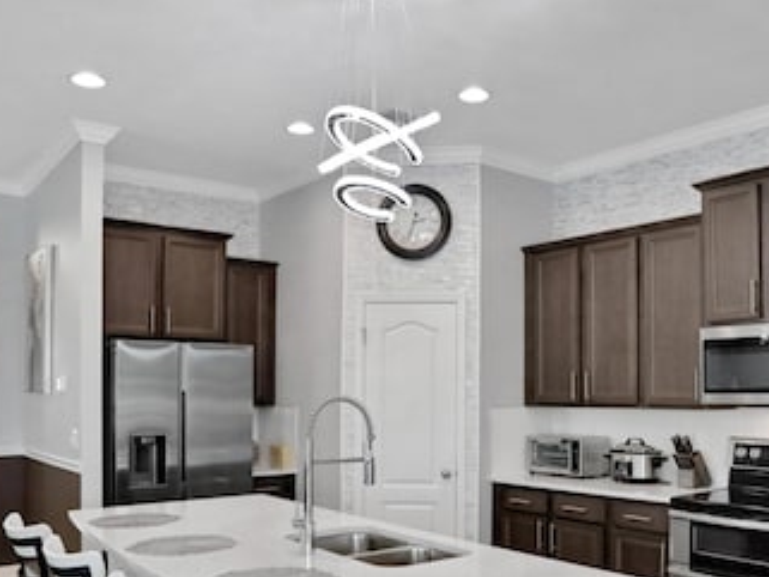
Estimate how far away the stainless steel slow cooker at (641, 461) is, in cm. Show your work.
Edge pixels: (609, 459), (666, 459)
Physical size ≈ 34.6 cm
Apparent size = 666 - 609 = 57 px
Focal length ≈ 820 px
Distance from the camera = focal length * physical size / apparent size = 820 * 34.6 / 57 = 497.8 cm
